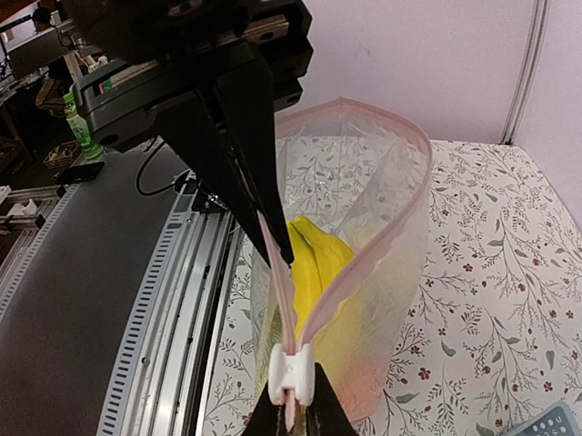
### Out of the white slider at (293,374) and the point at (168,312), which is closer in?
The white slider at (293,374).

